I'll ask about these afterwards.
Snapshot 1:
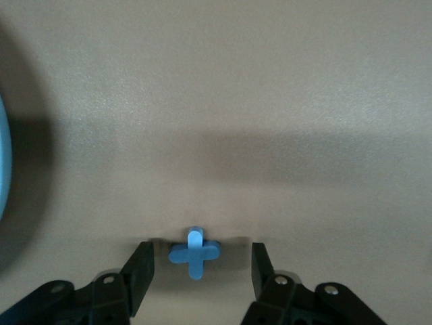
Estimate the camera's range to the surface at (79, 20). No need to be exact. 140 mm
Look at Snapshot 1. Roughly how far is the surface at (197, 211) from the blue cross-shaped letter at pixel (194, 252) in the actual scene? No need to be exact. 23 mm
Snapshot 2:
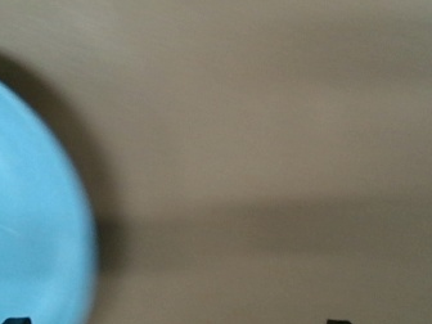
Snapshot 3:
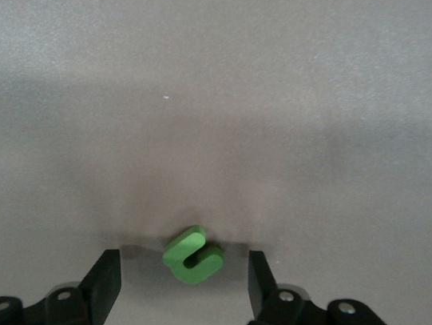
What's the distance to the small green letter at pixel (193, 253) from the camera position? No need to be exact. 157 mm
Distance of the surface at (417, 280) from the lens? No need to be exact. 166 mm
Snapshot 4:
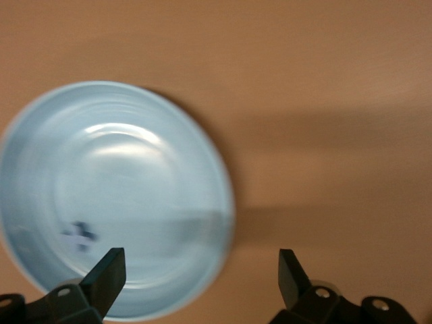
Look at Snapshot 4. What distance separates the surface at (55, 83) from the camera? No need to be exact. 223 mm
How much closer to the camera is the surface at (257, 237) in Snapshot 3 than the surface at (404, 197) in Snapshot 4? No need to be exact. 50 mm
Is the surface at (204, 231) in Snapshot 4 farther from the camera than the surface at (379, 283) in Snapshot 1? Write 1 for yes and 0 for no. 1
